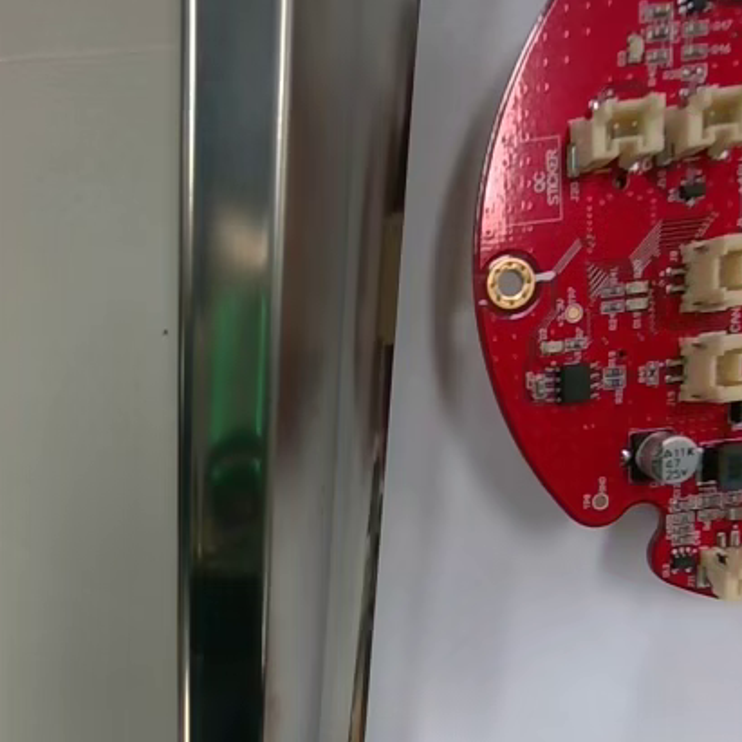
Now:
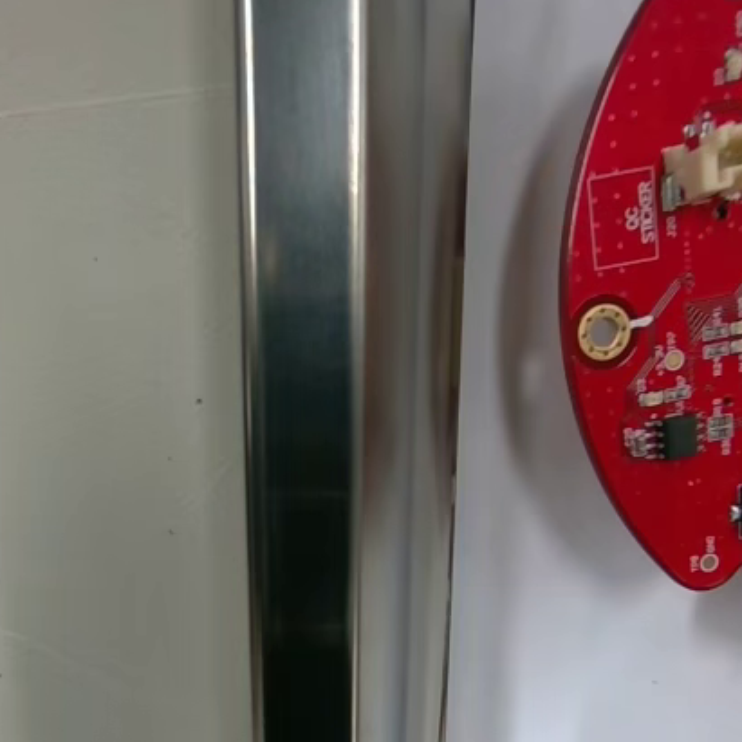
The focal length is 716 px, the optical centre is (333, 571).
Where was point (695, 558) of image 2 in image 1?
[588, 497]
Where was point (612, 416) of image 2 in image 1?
[516, 360]
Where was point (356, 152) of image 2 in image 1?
[279, 104]
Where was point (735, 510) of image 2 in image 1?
[625, 454]
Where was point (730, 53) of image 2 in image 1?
[632, 37]
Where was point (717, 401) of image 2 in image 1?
[612, 353]
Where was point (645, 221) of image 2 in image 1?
[551, 185]
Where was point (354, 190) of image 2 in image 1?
[276, 137]
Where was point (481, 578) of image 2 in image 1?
[408, 511]
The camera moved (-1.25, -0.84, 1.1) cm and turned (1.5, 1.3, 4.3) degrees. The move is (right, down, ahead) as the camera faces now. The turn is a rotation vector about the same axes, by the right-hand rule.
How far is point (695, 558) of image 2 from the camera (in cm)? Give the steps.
Match in image 1: (588, 497)
Lens distortion: small
Corrected for the turn = (588, 497) rotated by (-1.5, -1.3, -4.3) degrees = (564, 498)
Parallax in x = 564 - 695 = -131 px
Pixels from centre = 564 - 333 = 231 px
Depth = (focal length * move right - pixels from centre * move ahead) / parallax = (716 * (-1.25) - 231 * 1.1) / (-131) = (-895 - 254.1) / (-131) = -1149.1 / (-131) = 8.8 cm
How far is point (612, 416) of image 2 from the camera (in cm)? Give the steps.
Match in image 1: (516, 360)
Lens distortion: small
Corrected for the turn = (516, 360) rotated by (-1.5, -1.3, -4.3) degrees = (482, 369)
Parallax in x = 482 - 612 = -130 px
Pixels from centre = 482 - 333 = 149 px
Depth = (focal length * move right - pixels from centre * move ahead) / parallax = (716 * (-1.25) - 149 * 1.1) / (-130) = (-895 - 163.9) / (-130) = -1058.9 / (-130) = 8.1 cm
